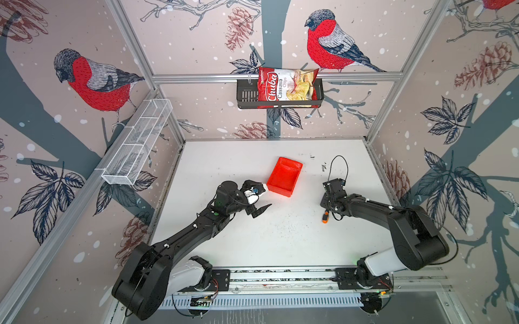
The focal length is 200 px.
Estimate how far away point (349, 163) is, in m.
1.12
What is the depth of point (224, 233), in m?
0.87
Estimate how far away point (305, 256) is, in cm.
80.6
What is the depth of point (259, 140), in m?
1.29
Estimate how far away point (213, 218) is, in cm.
62.0
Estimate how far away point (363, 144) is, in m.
1.21
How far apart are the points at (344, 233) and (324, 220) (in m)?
0.10
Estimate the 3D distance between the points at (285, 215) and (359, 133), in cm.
73.6
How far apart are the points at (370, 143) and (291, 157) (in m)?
0.55
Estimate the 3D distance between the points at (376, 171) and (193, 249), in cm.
99.6
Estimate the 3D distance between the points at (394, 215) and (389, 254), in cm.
14.2
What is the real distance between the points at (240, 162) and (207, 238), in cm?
59.8
